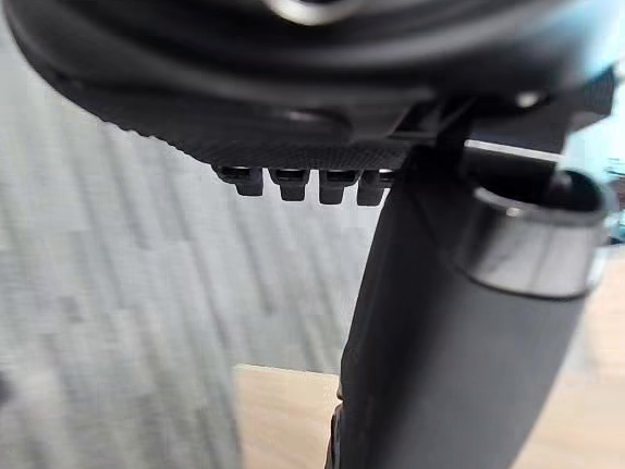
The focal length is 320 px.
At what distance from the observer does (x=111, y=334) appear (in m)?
0.56

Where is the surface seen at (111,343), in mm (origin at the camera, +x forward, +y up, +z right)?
(556, -186, -343)

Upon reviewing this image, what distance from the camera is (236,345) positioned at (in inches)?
27.75

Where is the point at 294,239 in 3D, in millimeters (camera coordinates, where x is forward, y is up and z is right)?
(861, -15, -48)

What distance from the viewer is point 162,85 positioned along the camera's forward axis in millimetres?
45

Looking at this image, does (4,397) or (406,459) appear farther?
(4,397)

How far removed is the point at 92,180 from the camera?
1.914ft

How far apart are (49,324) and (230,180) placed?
1.890 feet

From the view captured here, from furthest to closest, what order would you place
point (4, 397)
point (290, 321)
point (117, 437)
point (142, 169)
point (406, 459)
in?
point (290, 321), point (142, 169), point (117, 437), point (4, 397), point (406, 459)

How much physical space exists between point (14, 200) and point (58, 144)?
11.6 centimetres

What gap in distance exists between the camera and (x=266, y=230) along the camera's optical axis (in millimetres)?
810

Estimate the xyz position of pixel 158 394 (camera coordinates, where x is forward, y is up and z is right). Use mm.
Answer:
(587, -291, -279)

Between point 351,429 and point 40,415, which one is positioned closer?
point 351,429

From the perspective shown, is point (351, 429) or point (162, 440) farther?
point (162, 440)

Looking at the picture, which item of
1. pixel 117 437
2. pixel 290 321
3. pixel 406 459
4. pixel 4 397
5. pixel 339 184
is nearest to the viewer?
pixel 406 459

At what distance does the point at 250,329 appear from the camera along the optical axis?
0.73m

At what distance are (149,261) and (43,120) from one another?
0.944 feet

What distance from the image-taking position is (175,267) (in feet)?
2.13

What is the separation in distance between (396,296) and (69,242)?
645 mm

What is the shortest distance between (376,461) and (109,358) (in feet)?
2.07

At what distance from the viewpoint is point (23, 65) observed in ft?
1.80

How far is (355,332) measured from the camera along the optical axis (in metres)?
0.07
